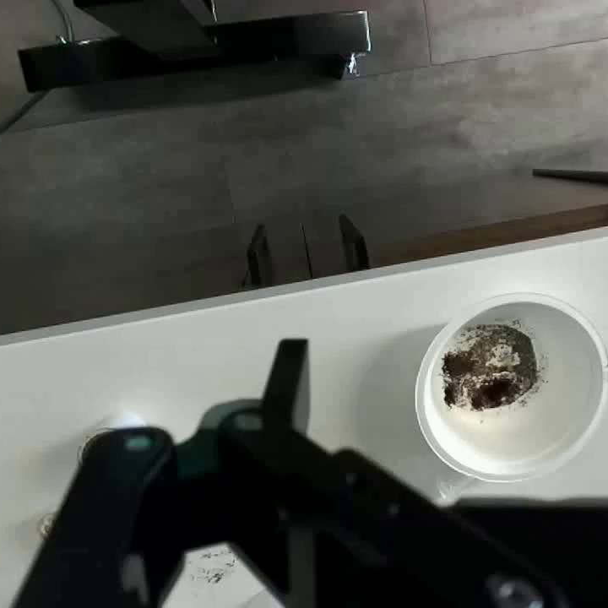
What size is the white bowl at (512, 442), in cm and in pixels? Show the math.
Real size: about 15.2 cm
Edge pixels: (468, 474), (556, 298)
Apparent size = sqrt((556 - 468)^2 + (474 - 298)^2) = 197 px
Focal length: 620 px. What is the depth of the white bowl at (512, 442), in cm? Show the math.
Distance = focal length * real size / apparent size = 620 * 15.2 / 197 = 47.8 cm
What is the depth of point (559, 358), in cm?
50.5
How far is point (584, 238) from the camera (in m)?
0.52
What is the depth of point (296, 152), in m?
1.34
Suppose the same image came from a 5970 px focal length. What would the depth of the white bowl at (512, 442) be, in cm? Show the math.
Distance = focal length * real size / apparent size = 5970 * 15.2 / 197 = 460.6 cm
